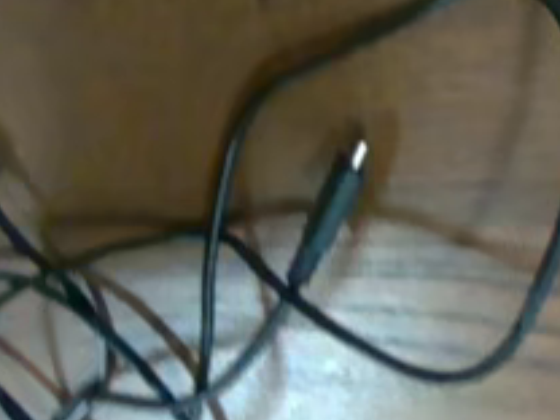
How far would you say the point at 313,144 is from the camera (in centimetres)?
22.6

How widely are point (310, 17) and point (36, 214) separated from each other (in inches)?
5.04

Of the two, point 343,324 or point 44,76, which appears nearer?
point 343,324

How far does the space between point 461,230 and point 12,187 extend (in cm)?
15.5

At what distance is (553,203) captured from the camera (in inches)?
7.57

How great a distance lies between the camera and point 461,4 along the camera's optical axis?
188 mm

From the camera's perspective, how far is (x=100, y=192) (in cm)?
27.8

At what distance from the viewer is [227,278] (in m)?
0.262

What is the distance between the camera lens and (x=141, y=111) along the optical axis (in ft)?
0.840

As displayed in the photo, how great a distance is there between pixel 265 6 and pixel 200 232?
0.072 metres

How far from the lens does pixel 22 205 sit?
0.302 m

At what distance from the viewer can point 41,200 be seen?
296mm

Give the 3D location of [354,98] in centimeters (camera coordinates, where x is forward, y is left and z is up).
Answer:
(21.4, -1.8, 2.7)

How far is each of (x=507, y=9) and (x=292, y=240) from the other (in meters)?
0.091

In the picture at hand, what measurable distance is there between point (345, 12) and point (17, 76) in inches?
4.59

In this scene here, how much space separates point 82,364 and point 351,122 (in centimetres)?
14.8

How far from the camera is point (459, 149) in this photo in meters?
0.201

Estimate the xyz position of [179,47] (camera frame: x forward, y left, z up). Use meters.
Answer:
(0.239, 0.025, 0.043)

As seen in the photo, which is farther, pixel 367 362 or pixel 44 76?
pixel 44 76

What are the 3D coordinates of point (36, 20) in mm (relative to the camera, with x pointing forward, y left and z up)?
(267, 66, 53)
